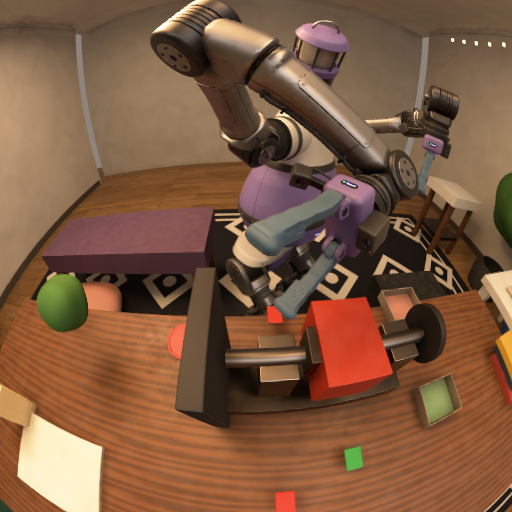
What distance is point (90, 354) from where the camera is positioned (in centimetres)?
45.0

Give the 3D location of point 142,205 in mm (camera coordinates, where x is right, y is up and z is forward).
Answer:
(-1421, 632, 2483)

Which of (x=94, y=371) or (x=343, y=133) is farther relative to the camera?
(x=94, y=371)

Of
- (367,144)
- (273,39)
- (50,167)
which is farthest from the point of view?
(50,167)

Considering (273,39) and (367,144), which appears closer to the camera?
(273,39)

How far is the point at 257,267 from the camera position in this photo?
1.00m

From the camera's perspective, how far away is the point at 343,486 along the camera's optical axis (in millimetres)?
247

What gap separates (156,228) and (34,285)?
69.71 inches

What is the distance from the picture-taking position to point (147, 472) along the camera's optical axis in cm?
26.1

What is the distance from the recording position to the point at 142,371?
442 millimetres

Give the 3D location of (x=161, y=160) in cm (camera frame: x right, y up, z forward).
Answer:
(-167.1, 168.8, 343.2)

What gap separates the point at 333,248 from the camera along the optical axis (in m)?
0.24

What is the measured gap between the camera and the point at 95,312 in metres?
0.55

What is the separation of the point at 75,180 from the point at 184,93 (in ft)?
7.12

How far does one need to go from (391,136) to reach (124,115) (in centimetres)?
475.6

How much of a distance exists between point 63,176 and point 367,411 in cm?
385.3

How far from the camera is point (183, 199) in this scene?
2552 millimetres

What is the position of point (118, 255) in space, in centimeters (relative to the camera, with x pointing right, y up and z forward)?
(-75.4, 0.3, 105.7)

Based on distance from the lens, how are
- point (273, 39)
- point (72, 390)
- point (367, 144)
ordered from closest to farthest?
point (273, 39), point (367, 144), point (72, 390)

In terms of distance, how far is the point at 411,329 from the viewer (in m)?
0.33

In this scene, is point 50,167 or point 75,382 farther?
point 50,167

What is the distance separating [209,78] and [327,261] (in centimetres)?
29.4

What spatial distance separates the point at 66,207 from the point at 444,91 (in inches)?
150.95
